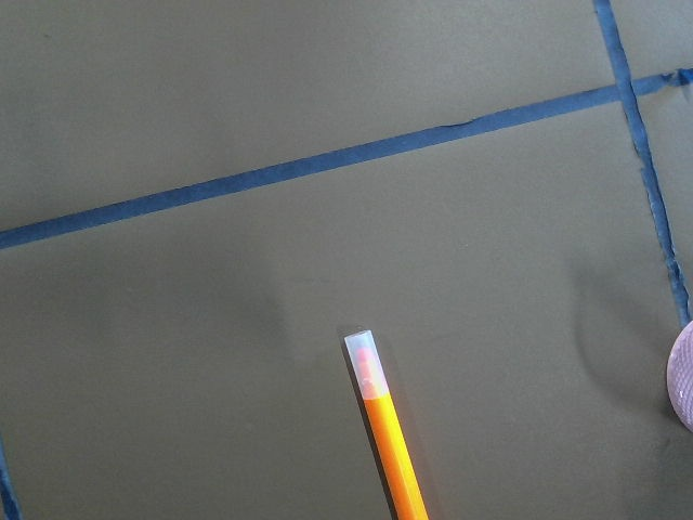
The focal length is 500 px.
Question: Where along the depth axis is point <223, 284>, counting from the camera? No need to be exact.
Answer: 29 centimetres, roughly.

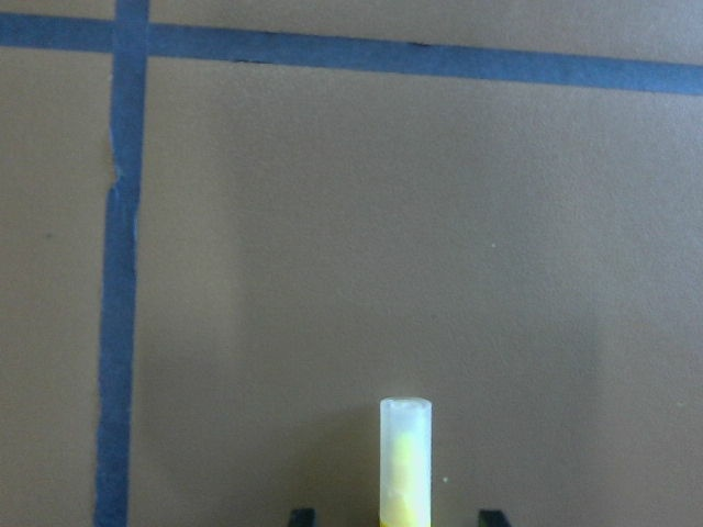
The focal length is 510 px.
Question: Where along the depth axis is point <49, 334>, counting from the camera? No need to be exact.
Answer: 15 centimetres, roughly.

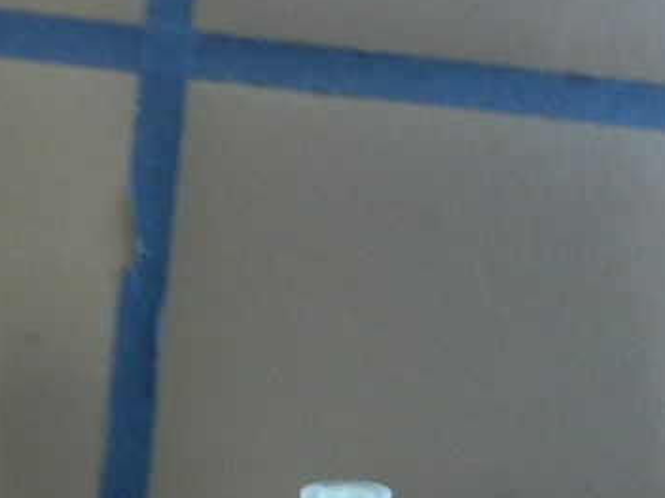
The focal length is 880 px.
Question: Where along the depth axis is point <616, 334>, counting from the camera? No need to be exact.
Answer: 19 centimetres, roughly.

